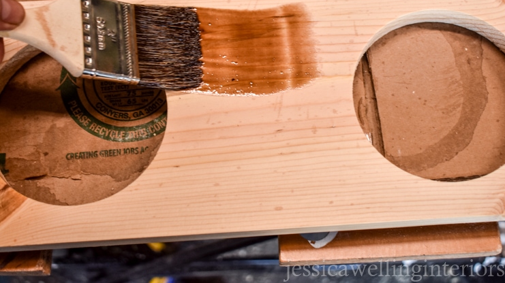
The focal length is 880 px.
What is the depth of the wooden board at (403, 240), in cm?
68.4
